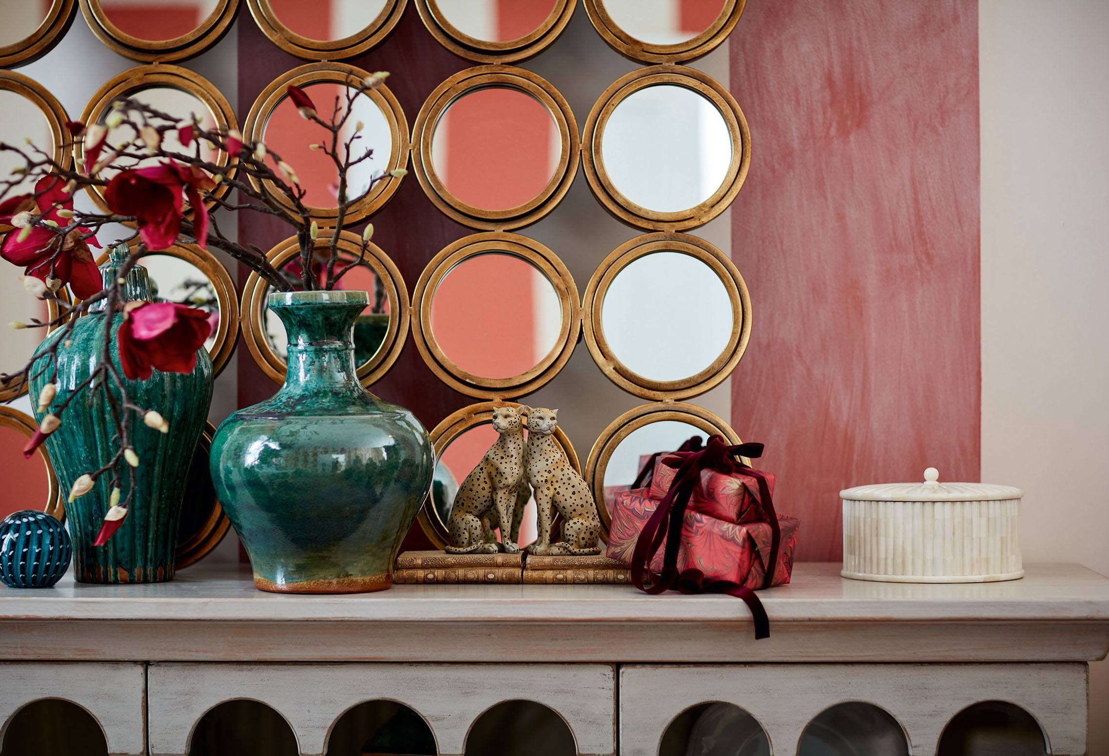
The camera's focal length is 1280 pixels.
* **the gold ring frame at (637,209) range from camera:** 1.62m
* **camera-to-bulbous green vase at (100,445) distance:** 1.42m
* **est. distance the gold circular mirror frame at (623,263) to the bulbous green vase at (100,445):** 0.66m
* **the cream ceramic lidded box z distance from camera:** 1.42m
* **viewer distance to the cheetah figurine bookend at (558,492):** 1.49m
* **distance from camera to the gold circular mirror frame at (623,263):** 1.62m
* **depth of pixel (643,273):** 1.62m
